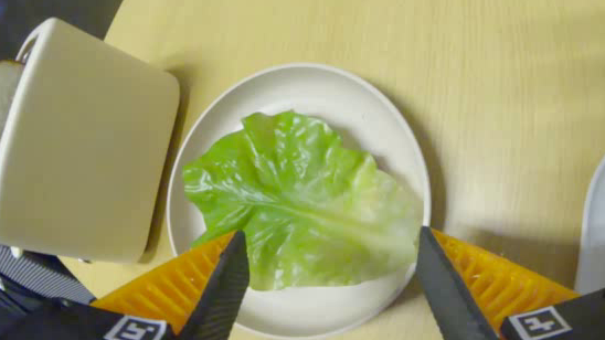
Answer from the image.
What's the depth of the round wooden table at (502, 10) in this frame?
(A) 73.9 centimeters (B) 20.0 centimeters (C) 141.9 centimeters (D) 38.5 centimeters
Answer: B
Depth check: which is nearer the camera, the spot at (284, 52) or the round white plate at (327, 88)?
(A) the spot at (284, 52) (B) the round white plate at (327, 88)
Answer: B
How far off is the cream toaster at (83, 152) from the spot at (272, 176)?
(A) 16.8 centimeters (B) 8.0 centimeters
Answer: A
So how far away from us is the green lettuce leaf at (304, 203) in this picture?
(A) 44.6 centimeters (B) 84.8 centimeters (C) 23.5 centimeters
Answer: C
Which object has the greater depth, the cream toaster at (83, 152) or the spot at (446, 269)?
(A) the cream toaster at (83, 152) (B) the spot at (446, 269)
Answer: A
